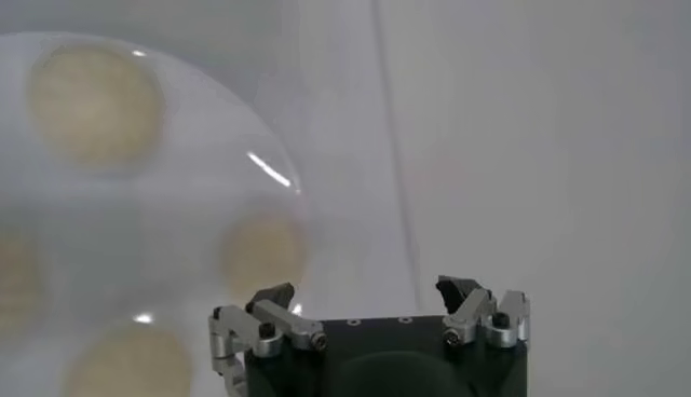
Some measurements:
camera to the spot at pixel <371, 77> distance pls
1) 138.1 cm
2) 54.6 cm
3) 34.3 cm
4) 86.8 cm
2

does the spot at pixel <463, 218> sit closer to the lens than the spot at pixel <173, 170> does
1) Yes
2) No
2

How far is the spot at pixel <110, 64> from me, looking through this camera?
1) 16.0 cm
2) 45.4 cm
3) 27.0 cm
3

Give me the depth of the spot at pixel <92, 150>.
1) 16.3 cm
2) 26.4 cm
2

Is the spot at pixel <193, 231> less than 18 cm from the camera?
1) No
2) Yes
1

